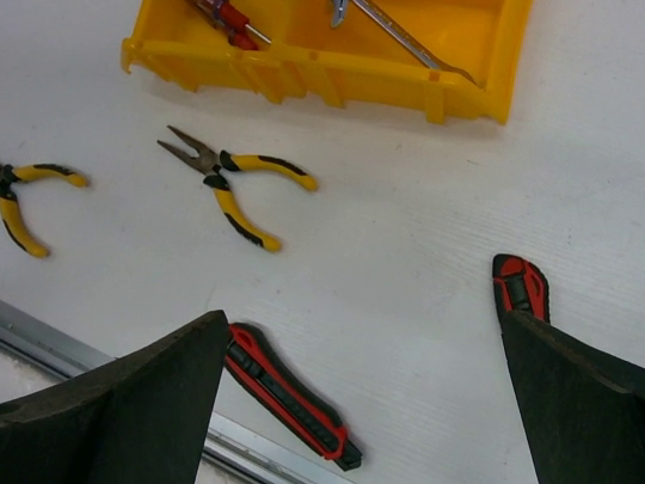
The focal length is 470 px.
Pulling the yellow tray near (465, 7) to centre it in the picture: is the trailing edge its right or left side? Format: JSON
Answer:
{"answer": "right"}
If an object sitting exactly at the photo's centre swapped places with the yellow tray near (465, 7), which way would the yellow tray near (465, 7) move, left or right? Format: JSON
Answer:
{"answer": "left"}
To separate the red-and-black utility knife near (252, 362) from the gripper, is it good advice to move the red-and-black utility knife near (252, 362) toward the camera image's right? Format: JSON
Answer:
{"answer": "no"}
